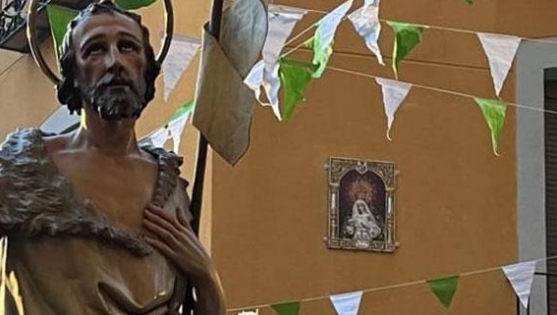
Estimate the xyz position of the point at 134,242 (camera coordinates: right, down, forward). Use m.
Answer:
(-0.21, 0.12, 2.86)

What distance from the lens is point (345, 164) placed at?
9344 mm

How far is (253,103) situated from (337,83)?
21.3ft

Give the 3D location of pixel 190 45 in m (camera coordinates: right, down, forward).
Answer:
(-0.35, -0.45, 7.97)

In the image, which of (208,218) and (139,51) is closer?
(139,51)

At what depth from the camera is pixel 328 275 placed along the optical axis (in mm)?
9264

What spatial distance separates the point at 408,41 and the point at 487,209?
6.82 feet

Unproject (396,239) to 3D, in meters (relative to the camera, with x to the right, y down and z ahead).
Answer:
(0.55, 0.38, 9.35)

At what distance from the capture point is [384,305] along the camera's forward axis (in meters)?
9.29

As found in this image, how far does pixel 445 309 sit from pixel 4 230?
261 inches

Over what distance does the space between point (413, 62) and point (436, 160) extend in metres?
0.48

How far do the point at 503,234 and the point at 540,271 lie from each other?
248 millimetres

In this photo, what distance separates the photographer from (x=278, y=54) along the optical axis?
7582 mm

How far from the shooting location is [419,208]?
9.38 metres

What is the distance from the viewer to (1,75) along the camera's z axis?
479 inches

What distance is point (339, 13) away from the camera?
7501 millimetres

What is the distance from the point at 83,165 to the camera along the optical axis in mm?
2949

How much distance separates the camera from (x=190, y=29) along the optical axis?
940 cm

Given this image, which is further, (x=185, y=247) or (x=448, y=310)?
(x=448, y=310)

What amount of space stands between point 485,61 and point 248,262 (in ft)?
5.10
